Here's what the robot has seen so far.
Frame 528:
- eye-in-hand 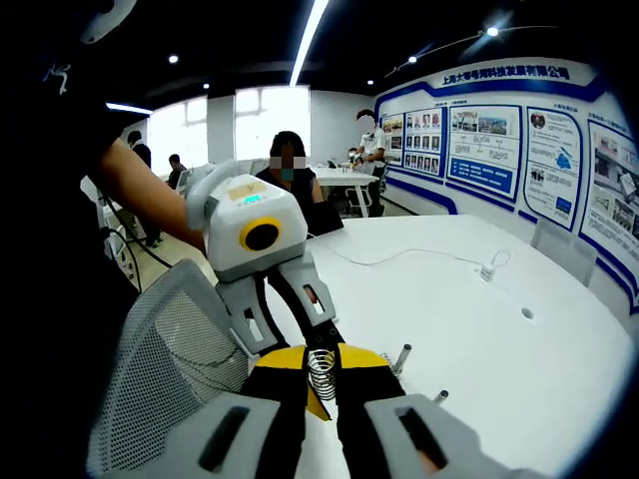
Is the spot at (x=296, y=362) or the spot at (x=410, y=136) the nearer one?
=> the spot at (x=296, y=362)
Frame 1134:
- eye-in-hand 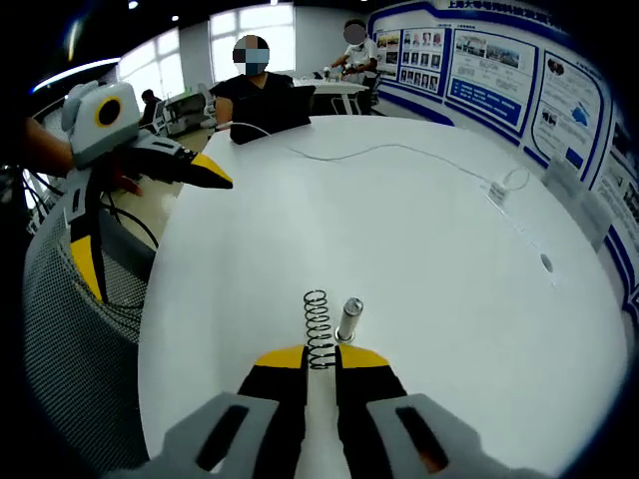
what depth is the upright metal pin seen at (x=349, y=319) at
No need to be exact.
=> 13 centimetres
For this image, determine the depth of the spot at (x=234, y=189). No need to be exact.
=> 31 centimetres
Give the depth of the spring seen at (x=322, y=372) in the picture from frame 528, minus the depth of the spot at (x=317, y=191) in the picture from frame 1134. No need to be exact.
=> -19 centimetres
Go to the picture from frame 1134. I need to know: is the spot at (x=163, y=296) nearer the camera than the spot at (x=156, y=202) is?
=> yes
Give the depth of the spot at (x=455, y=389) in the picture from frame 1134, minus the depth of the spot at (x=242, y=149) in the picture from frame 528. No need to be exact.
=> -378 centimetres
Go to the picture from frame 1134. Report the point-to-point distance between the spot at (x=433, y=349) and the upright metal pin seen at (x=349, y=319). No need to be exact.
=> 10 centimetres
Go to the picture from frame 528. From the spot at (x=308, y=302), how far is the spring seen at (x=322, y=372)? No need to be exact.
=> 6 centimetres
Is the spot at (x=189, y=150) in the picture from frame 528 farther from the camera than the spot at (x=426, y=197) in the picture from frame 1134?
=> yes
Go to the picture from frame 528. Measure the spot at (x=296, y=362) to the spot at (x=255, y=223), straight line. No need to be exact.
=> 8 centimetres
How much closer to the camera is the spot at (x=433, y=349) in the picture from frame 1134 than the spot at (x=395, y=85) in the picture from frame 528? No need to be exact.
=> 285 centimetres
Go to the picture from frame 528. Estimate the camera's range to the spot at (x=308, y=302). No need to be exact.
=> 15 centimetres
